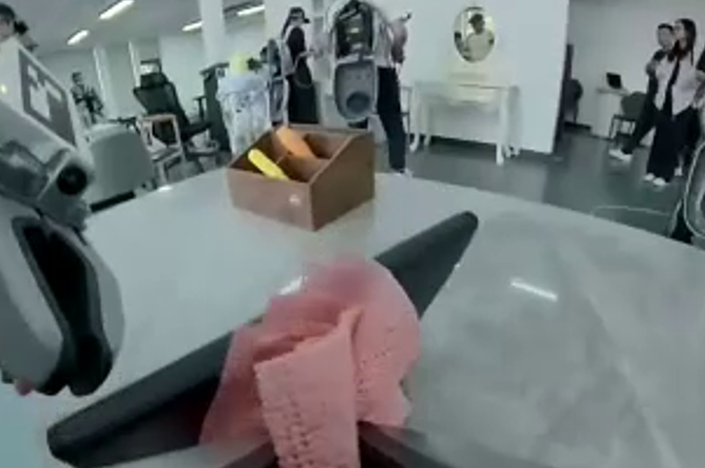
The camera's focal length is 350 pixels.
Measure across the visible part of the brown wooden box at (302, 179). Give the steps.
True span ≈ 24.0 cm
Edges: (228, 179), (373, 179)
Span in pixels = 373 − 228 = 145 px
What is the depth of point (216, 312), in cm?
35.5
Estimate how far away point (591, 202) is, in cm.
252.7
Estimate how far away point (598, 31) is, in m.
3.649
